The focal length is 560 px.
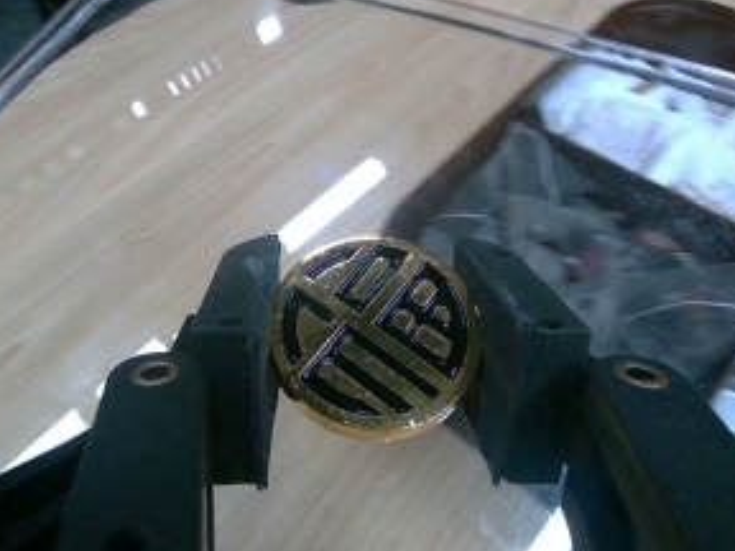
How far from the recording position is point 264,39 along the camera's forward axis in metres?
0.391

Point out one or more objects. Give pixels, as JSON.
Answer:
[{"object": "round gold-and-black knob", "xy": [373, 340]}, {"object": "clear lid", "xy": [156, 151]}]

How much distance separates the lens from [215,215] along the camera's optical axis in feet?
0.997

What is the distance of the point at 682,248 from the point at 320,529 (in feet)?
0.615

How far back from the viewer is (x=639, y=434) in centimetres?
6.4

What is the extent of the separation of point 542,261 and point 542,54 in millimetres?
214

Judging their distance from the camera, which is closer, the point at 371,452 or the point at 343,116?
the point at 371,452

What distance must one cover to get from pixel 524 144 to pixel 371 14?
0.696 feet

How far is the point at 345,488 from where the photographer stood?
22.9 cm

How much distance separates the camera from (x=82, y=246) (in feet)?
0.960

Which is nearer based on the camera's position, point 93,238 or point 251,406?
point 251,406

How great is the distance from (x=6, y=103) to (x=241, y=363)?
0.391 m

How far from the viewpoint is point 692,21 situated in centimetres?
31.2

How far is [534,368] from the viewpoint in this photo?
0.077 metres

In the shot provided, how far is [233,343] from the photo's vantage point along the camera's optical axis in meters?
0.073

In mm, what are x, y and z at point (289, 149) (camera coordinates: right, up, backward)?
(-48, 77, -332)

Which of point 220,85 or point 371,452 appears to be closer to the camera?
point 371,452

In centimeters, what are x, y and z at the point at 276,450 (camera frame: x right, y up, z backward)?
(-3.9, -7.5, -23.6)
